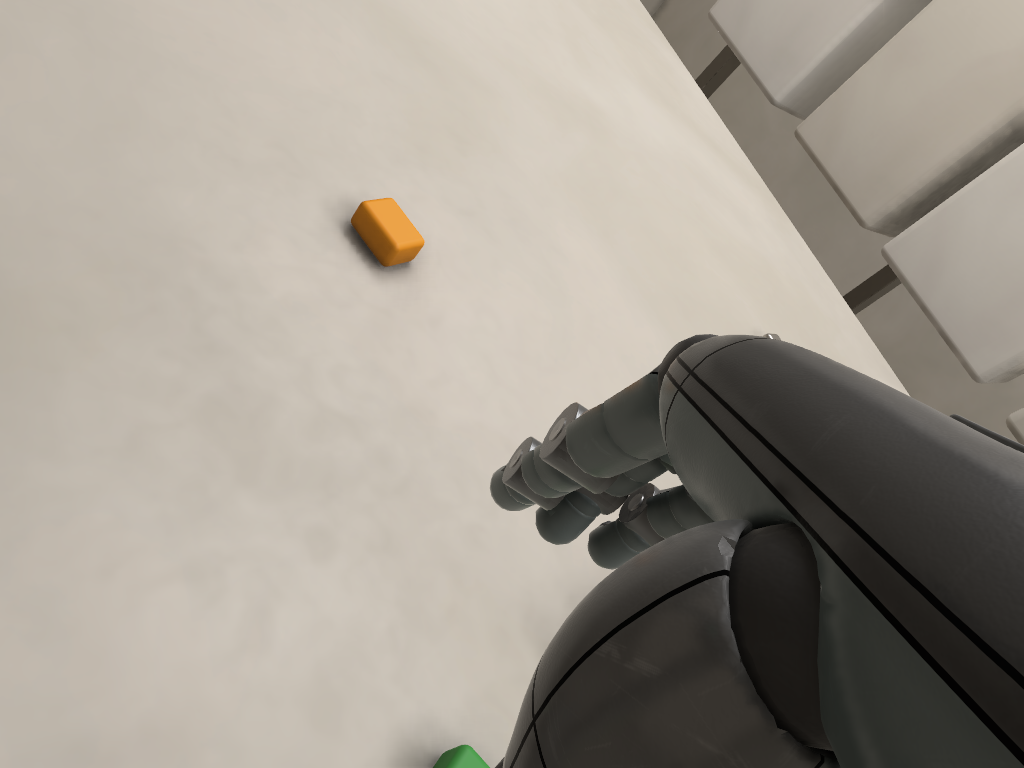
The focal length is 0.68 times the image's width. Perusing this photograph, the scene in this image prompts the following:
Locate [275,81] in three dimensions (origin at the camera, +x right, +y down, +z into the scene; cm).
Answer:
(-20.2, -25.8, 60.2)

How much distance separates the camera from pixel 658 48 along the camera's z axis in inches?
53.49

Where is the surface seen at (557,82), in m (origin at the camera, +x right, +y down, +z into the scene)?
(0.062, -0.414, 0.967)

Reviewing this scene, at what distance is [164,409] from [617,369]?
1.320 feet

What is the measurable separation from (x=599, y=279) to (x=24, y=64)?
1.653 feet

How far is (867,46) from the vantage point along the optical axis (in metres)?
1.579

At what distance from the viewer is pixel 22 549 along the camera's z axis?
1.019ft

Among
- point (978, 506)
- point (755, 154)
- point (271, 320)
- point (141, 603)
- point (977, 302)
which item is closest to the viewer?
point (978, 506)

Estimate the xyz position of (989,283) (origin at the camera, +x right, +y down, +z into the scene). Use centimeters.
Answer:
(89.5, -18.8, 132.0)

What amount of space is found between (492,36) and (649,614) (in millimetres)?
968

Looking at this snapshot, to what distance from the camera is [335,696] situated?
1.159 ft

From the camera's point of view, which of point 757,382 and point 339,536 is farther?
point 339,536

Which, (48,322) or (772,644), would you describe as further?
(48,322)

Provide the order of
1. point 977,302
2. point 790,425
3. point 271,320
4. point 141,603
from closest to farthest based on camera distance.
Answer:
1. point 790,425
2. point 141,603
3. point 271,320
4. point 977,302

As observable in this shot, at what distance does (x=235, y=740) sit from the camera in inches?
12.51

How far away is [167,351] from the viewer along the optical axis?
15.90 inches

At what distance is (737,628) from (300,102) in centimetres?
62.5

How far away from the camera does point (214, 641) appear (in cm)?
33.5

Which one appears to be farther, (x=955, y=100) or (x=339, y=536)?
(x=955, y=100)

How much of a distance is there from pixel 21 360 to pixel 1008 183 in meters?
1.537

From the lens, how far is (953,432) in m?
0.085

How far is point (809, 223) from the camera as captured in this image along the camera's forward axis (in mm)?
3161
